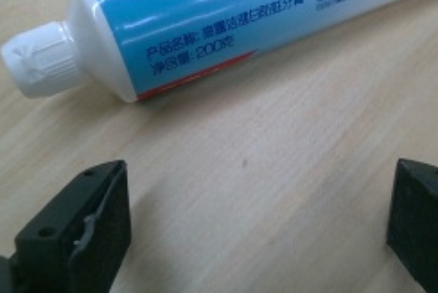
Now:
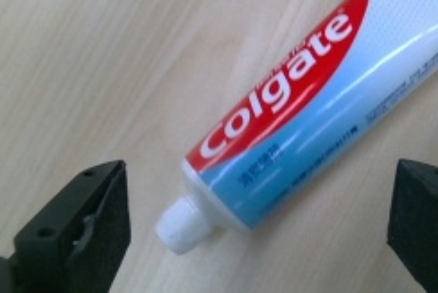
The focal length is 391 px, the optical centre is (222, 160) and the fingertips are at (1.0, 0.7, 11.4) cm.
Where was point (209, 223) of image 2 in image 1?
[81, 64]
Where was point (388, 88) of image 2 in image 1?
out of view
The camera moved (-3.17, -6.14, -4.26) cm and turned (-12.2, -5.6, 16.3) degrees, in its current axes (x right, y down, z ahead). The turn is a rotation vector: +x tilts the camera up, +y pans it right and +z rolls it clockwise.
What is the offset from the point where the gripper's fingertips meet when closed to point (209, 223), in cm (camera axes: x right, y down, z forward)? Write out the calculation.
Match in image 1: (81, 64)
Lens distortion: small
Without the rotation = (81, 64) rotated by (12.2, 5.6, -16.3) degrees = (81, 17)
Parallax in y = 17 - 223 = -206 px
Pixels from centre = 17 - 160 = -143 px
Depth = (focal length * move down - pixels from centre * move ahead) / parallax = (391 * (-6.14) - (-143) * (-4.26)) / (-206) = (-2400.74 - 609.18) / (-206) = -3009.92 / (-206) = 14.6 cm
Right of the camera = (x - centre x) * depth / focal length = (209 - 222) * 14.6 / 391 = -0.5 cm
Down from the camera = (y - centre y) * depth / focal length = (223 - 160) * 14.6 / 391 = 2.4 cm
From the fingertips = (right, down, depth) - fingertips = (-0.5, 2.4, 14.6) - (1.0, 0.7, 11.4) = (-1.5, 1.7, 3.2) cm
Between the fingers? no
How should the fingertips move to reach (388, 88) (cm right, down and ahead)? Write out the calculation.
Match in image 1: out of view, so can't triangulate
Depth by eye ~ 13.4 cm
Right of the camera = (x - centre x) * depth / focal length = (388 - 222) * 13.4 / 391 = 5.7 cm
Down from the camera = (y - centre y) * depth / focal length = (88 - 160) * 13.4 / 391 = -2.5 cm
From the fingertips = (right, down, depth) - fingertips = (5.7, -2.5, 13.4) - (1.0, 0.7, 11.4) = (4.7, -3.2, 2.0) cm
Between the fingers? no
